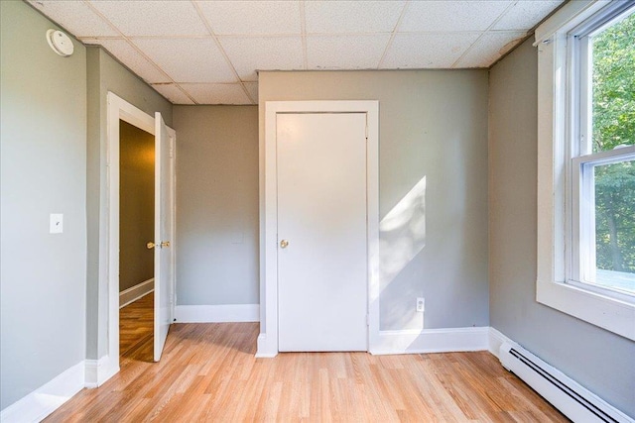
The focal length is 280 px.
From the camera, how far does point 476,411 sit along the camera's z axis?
1.64 meters

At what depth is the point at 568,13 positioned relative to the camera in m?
1.56

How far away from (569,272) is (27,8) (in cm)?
342

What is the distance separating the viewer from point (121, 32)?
1.78 m

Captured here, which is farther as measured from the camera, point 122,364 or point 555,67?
point 122,364

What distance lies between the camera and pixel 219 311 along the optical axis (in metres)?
3.03

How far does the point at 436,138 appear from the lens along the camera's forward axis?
235 centimetres

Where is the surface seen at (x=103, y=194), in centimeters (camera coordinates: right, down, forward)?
(-149, -12, 198)

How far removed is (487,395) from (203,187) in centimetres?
298

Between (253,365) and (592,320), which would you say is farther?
(253,365)

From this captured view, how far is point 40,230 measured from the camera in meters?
1.62

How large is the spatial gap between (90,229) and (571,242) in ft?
10.1

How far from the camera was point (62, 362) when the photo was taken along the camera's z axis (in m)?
1.76

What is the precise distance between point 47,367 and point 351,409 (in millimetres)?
1803

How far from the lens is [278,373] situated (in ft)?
6.66

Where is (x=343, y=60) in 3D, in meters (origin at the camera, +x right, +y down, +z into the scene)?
(0.20, -1.15, 2.15)

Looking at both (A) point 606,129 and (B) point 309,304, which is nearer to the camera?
(A) point 606,129

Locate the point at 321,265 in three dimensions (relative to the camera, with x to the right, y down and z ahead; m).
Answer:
(0.04, 0.45, 2.32)

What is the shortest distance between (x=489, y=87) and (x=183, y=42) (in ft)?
7.76

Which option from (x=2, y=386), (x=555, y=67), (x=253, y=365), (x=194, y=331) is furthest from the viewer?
(x=194, y=331)

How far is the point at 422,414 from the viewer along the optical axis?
162cm

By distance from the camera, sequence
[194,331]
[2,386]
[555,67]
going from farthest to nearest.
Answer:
[194,331] > [555,67] > [2,386]

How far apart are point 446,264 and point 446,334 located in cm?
58
